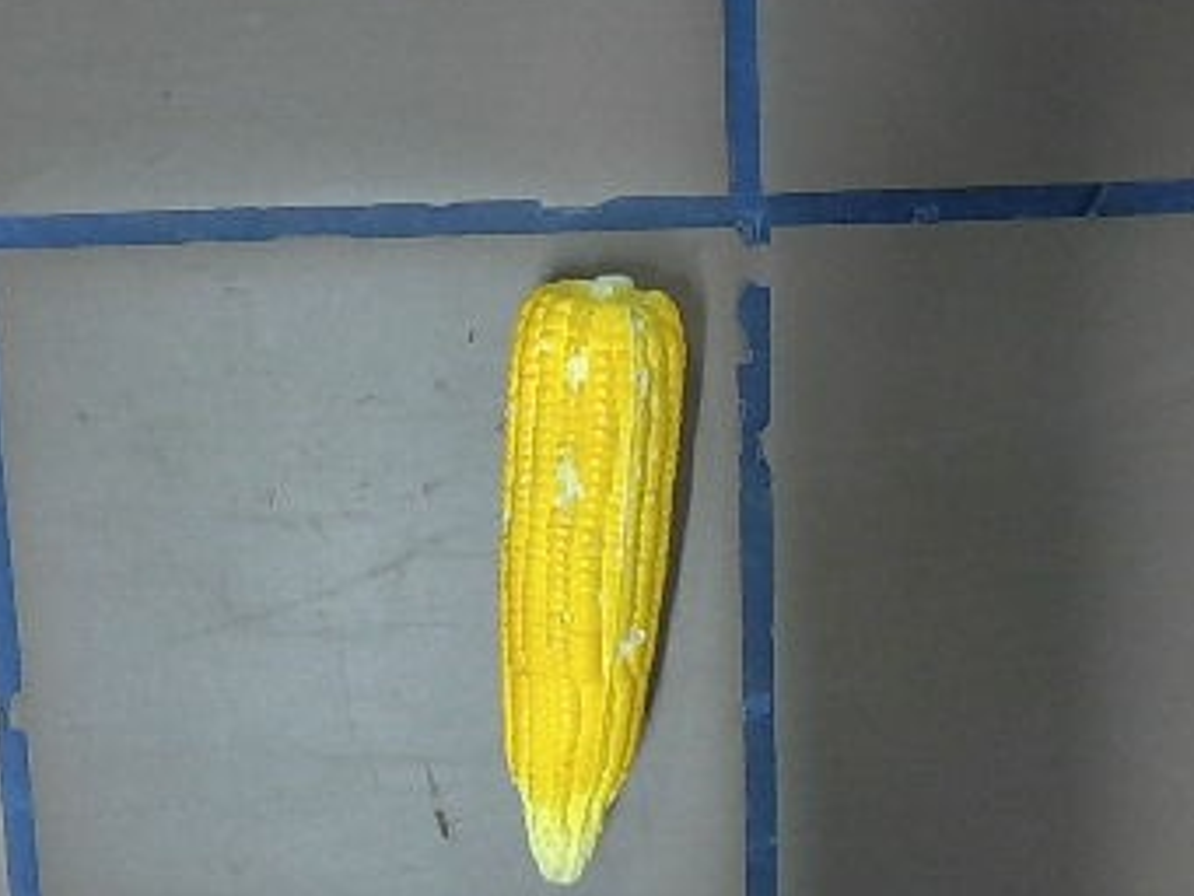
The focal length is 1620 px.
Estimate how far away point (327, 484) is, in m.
0.501
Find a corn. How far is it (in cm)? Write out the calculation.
Position in the image: (597, 362)
Opposite edges: (560, 880), (603, 276)
Apparent size = √((603 - 560)² + (880 - 276)²) = 606 px
Actual size ≈ 18.2 cm
Distance = focal length × actual size / apparent size = 1620 × 18.2 / 606 = 48.7 cm
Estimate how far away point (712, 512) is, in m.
0.499
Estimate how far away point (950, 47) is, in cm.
47.3
